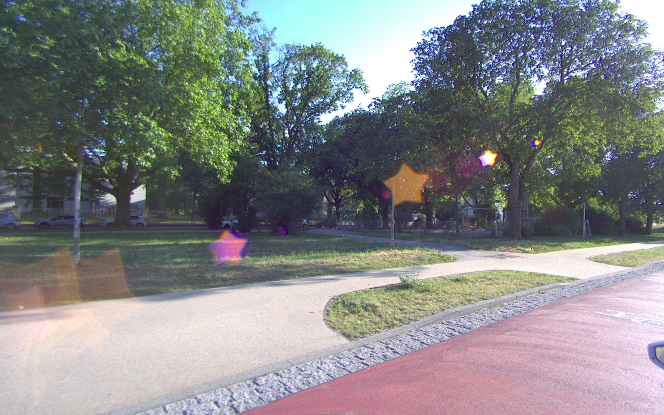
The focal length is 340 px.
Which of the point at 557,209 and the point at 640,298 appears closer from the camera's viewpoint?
the point at 640,298

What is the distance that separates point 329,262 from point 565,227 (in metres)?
24.1

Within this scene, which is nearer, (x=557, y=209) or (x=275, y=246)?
(x=275, y=246)

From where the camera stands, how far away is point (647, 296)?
22.4ft

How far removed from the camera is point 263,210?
21.2 meters

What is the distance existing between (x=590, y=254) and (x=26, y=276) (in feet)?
63.5

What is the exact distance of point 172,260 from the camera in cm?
972

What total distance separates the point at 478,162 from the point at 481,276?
1039cm

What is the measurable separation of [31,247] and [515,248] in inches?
784

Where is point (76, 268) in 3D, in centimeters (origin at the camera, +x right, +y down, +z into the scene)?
(-565, 122, 746)

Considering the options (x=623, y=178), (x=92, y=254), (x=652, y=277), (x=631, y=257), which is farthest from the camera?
(x=623, y=178)

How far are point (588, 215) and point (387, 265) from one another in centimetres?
3004

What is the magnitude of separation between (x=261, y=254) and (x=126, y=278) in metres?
5.26

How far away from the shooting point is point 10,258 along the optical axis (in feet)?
32.5

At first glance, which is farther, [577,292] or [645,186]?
[645,186]

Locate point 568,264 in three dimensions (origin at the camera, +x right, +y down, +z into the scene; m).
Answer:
(7.97, 1.79, 11.59)

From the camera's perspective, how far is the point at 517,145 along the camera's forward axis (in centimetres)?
1870

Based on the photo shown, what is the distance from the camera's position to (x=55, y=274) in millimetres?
6885

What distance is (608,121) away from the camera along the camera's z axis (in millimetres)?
14999

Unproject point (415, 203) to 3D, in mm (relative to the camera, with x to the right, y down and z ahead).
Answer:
(10635, -879, 44849)

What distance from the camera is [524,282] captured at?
26.3 feet

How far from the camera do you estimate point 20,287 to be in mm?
6036

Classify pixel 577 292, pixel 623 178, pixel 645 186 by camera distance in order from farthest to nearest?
pixel 645 186
pixel 623 178
pixel 577 292
